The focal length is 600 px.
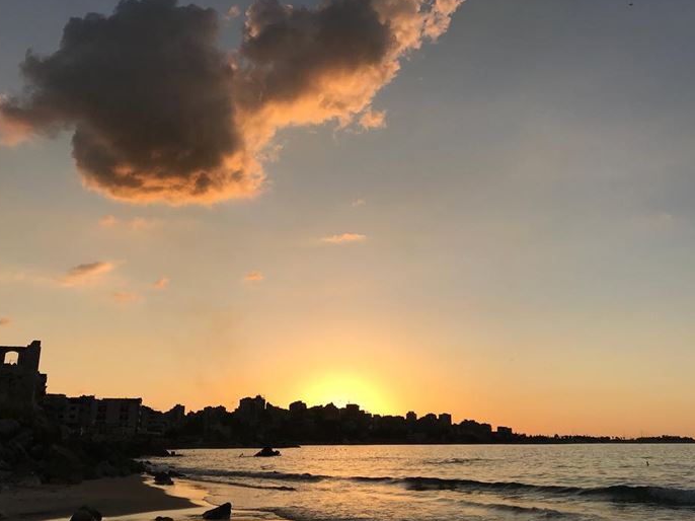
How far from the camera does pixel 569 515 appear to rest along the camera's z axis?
35070 mm

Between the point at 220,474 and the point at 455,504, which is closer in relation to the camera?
the point at 455,504

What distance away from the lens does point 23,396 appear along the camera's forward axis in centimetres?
7507

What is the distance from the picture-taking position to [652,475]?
220ft

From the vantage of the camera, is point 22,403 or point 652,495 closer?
point 652,495

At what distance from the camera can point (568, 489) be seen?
50.9 meters

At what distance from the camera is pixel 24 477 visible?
128 feet

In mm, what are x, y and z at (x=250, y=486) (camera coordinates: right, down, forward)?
(-9600, 22410, 59676)

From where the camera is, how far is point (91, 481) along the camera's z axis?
156ft

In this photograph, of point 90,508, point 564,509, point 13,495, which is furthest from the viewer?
point 564,509

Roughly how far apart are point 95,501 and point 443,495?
27.5m

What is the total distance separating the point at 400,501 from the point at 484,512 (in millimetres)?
8637

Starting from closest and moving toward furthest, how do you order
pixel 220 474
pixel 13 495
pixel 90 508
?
pixel 90 508, pixel 13 495, pixel 220 474

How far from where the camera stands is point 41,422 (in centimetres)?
5803

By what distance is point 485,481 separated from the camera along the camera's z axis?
61.7m

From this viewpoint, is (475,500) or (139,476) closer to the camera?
(475,500)

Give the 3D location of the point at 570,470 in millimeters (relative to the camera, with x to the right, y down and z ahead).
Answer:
(29590, 27799, 78639)

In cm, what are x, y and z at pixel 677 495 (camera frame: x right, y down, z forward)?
(2449, 1740, 4397)

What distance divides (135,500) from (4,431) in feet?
74.8

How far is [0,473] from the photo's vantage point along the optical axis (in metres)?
39.1

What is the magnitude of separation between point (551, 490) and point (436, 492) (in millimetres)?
9850

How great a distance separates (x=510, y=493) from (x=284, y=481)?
26.7 m

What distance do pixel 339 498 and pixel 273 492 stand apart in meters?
8.92
